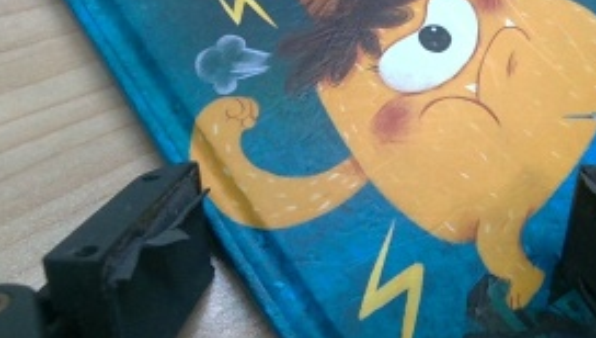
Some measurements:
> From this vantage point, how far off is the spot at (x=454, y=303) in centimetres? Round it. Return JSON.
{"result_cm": 9}
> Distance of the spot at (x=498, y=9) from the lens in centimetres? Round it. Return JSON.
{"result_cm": 12}
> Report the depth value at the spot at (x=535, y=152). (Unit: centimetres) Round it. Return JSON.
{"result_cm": 10}
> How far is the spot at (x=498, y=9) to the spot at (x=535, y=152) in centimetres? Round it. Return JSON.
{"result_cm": 4}
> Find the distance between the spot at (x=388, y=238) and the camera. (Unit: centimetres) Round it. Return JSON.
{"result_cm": 9}
